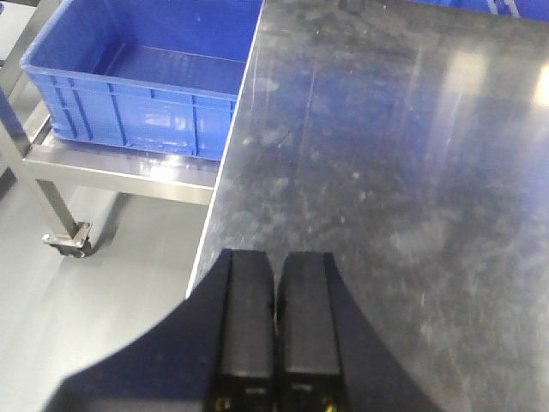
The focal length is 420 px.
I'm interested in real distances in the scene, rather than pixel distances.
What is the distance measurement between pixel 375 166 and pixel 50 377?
84.1 cm

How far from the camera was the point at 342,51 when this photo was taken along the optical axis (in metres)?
0.358

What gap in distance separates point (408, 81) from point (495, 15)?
14.8 centimetres

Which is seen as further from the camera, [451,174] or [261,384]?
[451,174]

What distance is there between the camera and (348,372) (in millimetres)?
71

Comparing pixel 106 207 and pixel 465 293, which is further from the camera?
pixel 106 207

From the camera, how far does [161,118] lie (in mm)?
697

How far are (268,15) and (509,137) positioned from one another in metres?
0.222

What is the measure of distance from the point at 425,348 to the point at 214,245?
0.120 metres

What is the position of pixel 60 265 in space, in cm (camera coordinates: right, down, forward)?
(-46.8, 18.0, 97.9)

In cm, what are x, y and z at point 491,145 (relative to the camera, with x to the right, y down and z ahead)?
(16.1, -3.0, 30.4)

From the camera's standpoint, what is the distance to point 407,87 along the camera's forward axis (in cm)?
33.5

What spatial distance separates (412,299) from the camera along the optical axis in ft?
0.747

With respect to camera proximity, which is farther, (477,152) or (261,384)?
(477,152)

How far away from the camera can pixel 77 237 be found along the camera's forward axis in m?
0.967

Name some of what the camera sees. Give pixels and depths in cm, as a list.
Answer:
- blue crate [138, 95]: 66.3 cm

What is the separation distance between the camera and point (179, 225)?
3.468 ft

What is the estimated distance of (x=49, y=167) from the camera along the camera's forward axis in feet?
2.437
